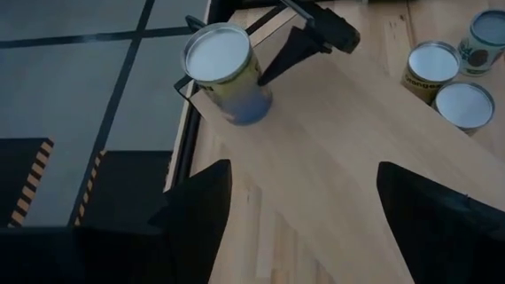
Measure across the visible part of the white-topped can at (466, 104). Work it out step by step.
Physical size ≈ 6.6 cm
Edge pixels: (442, 88), (489, 120)
Size in pixels = √((489 − 442)² + (120 − 88)²) = 57 px
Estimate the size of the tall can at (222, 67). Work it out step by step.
Physical size ≈ 11.2 cm
Edge pixels: (205, 27), (246, 124)
Size in pixels = √((246 − 205)² + (124 − 27)²) = 105 px
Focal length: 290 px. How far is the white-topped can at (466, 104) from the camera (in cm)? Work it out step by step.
Depth = focal length × physical size / size in pixels = 290 × 6.6 / 57 = 33.6 cm
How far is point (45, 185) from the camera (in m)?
1.532
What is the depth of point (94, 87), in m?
1.774
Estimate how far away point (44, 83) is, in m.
1.859
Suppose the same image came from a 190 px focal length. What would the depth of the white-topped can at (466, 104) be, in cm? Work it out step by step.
Depth = focal length × physical size / size in pixels = 190 × 6.6 / 57 = 22.0 cm
